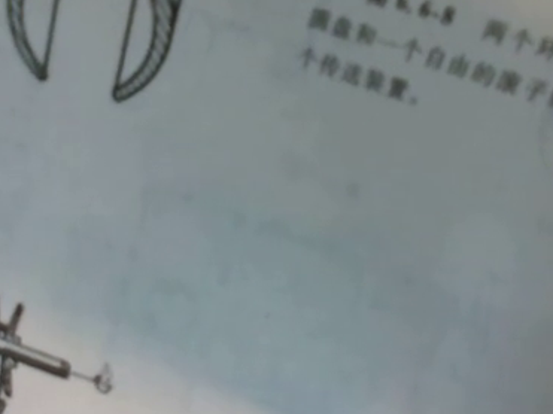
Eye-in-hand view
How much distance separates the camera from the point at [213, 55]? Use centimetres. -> ~13.1 cm.
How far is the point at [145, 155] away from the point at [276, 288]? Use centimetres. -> ~2.8 cm.
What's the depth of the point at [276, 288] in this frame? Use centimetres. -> ~13.5 cm.
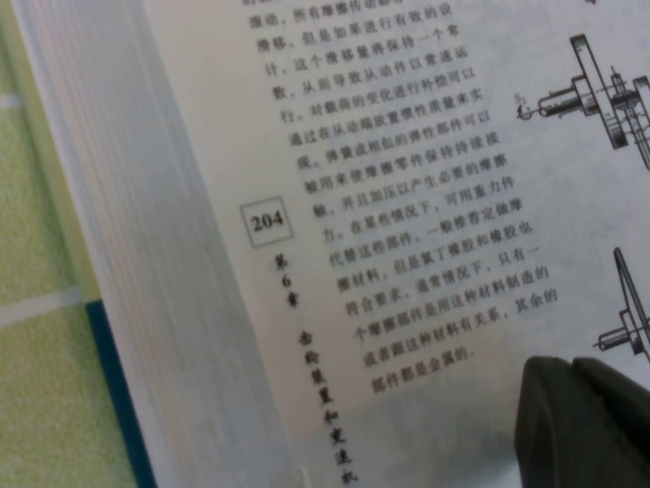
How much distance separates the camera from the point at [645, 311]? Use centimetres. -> ~12.8 cm.
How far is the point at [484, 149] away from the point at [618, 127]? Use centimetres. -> ~3.1 cm.
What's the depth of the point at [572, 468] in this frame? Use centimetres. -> ~7.6 cm.
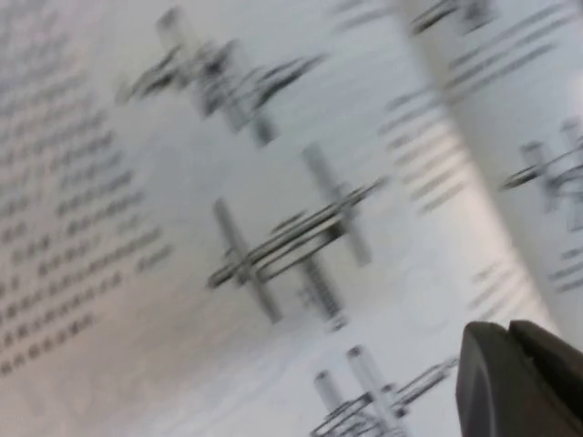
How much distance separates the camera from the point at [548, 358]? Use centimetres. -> ~9.4 cm.
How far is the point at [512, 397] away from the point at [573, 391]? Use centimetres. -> ~1.2 cm.
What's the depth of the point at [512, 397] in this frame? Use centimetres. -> ~8.2 cm.
